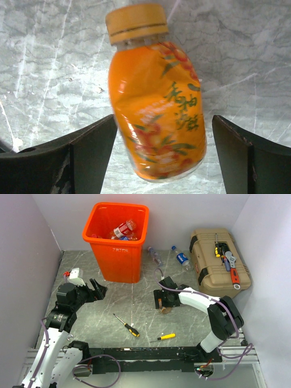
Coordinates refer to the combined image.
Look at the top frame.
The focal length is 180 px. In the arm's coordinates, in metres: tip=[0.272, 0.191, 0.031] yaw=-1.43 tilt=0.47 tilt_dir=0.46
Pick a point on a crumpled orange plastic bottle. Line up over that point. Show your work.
Crumpled orange plastic bottle: at (154, 85)
Going straight down, the gripper lands at: (165, 118)
Gap right in the picture ≈ 0.000 m
Gap up in the picture ≈ 0.041 m
Picture right, in the arm's axes = (cos(yaw), sin(yaw)) = (cos(-1.43), sin(-1.43)) = (0.140, -0.990)
Picture up, in the arm's axes = (-sin(yaw), cos(yaw)) = (0.990, 0.140)
Move = gap right · picture right + gap up · picture up = 0.000 · (0.140, -0.990) + 0.041 · (0.990, 0.140) = (0.041, 0.006) m
Target = tip + move = (0.272, 0.191) + (0.041, 0.006) = (0.313, 0.197) m
Length of the move = √(0.041² + 0.006²) = 0.041 m
Already lined up (within 0.02 m)? 0.041 ≥ 0.02, so no
